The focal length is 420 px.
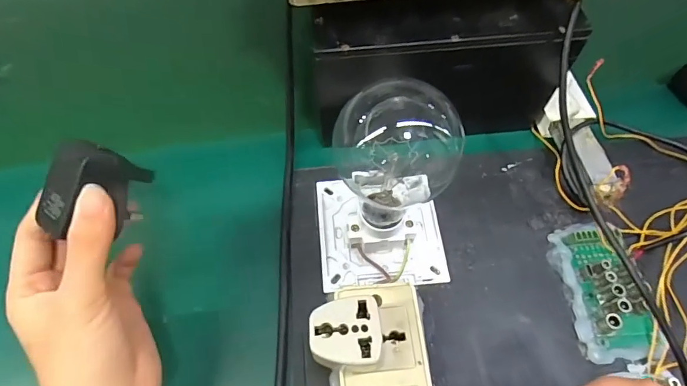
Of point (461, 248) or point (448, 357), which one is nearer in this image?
point (448, 357)

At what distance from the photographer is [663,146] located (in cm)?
33.7

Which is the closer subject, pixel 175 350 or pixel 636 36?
pixel 175 350

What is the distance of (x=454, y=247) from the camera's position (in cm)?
30.5

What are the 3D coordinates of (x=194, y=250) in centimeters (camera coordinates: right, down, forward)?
(-11.1, 4.3, 31.0)

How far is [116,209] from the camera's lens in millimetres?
217

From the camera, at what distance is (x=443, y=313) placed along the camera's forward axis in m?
0.28

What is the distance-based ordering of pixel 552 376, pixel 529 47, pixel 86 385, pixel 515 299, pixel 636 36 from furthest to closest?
pixel 636 36
pixel 529 47
pixel 515 299
pixel 552 376
pixel 86 385

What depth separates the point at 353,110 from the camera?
8.20 inches

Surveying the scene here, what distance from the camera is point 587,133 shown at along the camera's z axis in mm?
327

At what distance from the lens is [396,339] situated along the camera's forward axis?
25.0cm

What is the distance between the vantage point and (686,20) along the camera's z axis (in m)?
0.75

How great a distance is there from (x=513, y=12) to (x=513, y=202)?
13.7cm

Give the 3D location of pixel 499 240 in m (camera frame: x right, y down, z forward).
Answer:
(0.116, 0.036, 0.310)

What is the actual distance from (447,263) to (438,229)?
0.085ft

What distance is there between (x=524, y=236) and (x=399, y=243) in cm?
9.6

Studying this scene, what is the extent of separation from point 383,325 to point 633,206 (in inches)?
9.41

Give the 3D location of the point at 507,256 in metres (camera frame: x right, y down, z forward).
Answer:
(0.119, 0.046, 0.304)

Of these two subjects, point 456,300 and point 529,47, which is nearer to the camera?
point 456,300

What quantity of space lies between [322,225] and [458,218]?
10.3 centimetres

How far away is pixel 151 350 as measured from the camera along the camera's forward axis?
0.769 ft

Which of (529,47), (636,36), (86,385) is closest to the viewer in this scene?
(86,385)

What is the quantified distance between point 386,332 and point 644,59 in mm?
867
